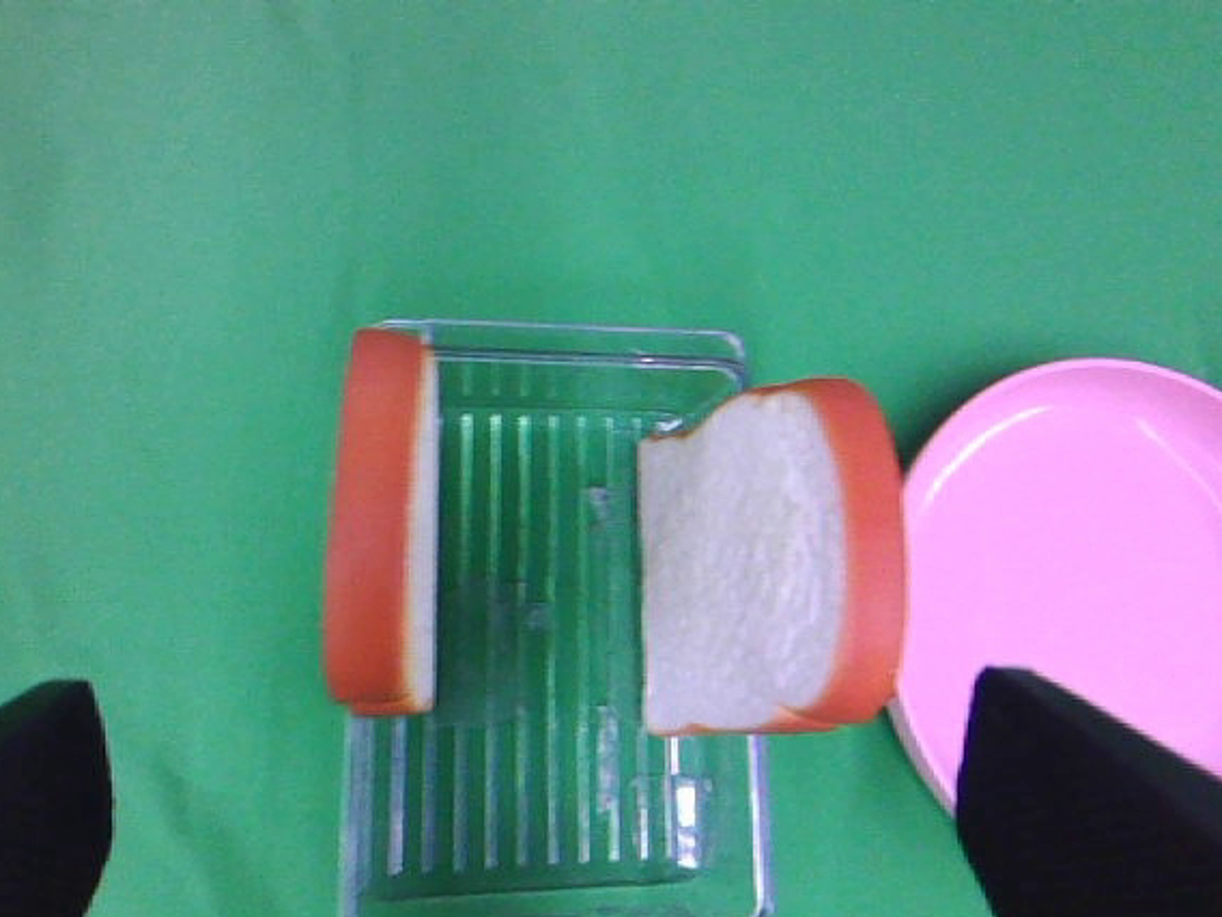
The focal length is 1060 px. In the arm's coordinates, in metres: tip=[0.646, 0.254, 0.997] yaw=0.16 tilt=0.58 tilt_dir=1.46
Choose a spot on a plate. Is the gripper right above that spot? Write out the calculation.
Plate: pixel (1066, 500)
Going straight down, the gripper lands at: (412, 704)
Error right in the image ~ 0.269 m
Error up in the image ~ 0.080 m
Image right, in the arm's axes = (cos(yaw), sin(yaw)) = (cos(0.16), sin(0.16)) = (0.987, 0.159)
Image up, in the arm's axes = (-sin(yaw), cos(yaw)) = (-0.159, 0.987)
Move = error right * image right + error up * image up = 0.269 * (0.987, 0.159) + 0.080 * (-0.159, 0.987) = (0.253, 0.122) m
Target = tip + move = (0.646, 0.254) + (0.253, 0.122) = (0.899, 0.376) m
Distance to move = sqrt(0.253**2 + 0.122**2) = 0.281 m
Lined up (within 0.02 m)? 0.281 >= 0.02, so no
